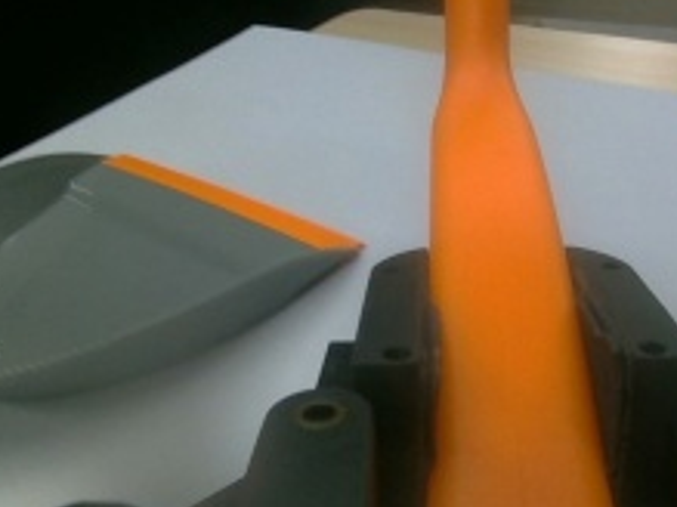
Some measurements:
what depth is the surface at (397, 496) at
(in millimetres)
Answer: 77 mm
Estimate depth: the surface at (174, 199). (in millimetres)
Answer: 323 mm
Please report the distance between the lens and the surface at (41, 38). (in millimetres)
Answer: 838 mm
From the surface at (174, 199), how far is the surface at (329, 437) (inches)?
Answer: 10.6 in
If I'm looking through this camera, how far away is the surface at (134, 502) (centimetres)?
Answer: 20.0 cm
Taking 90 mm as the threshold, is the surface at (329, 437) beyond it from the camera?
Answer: no
